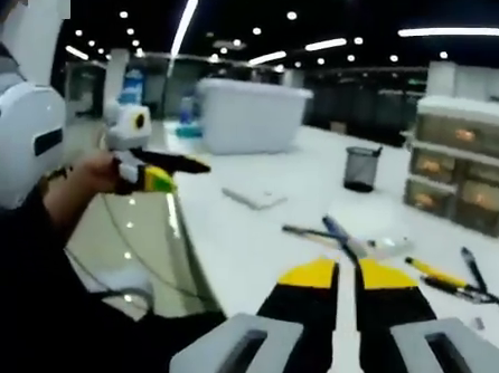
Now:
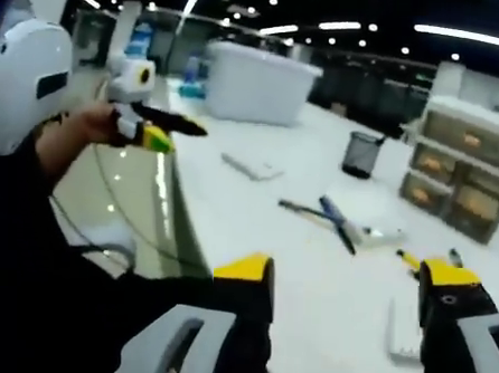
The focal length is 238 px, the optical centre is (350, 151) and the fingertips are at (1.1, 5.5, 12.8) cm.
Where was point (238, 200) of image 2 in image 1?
[242, 231]
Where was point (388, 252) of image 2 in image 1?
[397, 262]
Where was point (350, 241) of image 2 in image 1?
[356, 257]
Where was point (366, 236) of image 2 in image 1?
[371, 249]
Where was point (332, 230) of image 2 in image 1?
[337, 248]
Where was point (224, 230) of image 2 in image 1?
[230, 262]
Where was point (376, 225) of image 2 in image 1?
[381, 236]
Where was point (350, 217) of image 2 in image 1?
[354, 232]
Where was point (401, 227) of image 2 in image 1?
[407, 235]
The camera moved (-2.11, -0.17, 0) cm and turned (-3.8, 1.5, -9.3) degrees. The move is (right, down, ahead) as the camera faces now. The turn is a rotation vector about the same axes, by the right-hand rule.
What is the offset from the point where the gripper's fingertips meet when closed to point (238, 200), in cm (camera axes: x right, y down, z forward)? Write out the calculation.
In image 1: (242, 231)
Lens distortion: too large to triangulate
Depth ≈ 31.1 cm
Right of the camera ≈ -16.0 cm
Down from the camera ≈ 7.1 cm
From the fingertips = (right, down, depth) - fingertips = (-16.0, 7.1, 31.1) - (1.1, 5.5, 12.8) = (-17.1, 1.6, 18.3) cm
Would the fingertips close on that exact spot? no
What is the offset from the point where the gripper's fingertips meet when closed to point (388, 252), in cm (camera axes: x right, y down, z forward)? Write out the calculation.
In image 1: (397, 262)
Lens distortion: too large to triangulate
Depth ≈ 30.4 cm
Right of the camera ≈ 5.3 cm
Down from the camera ≈ 14.1 cm
From the fingertips = (right, down, depth) - fingertips = (5.3, 14.1, 30.4) - (1.1, 5.5, 12.8) = (4.2, 8.6, 17.6) cm
Would the fingertips close on that exact spot? no
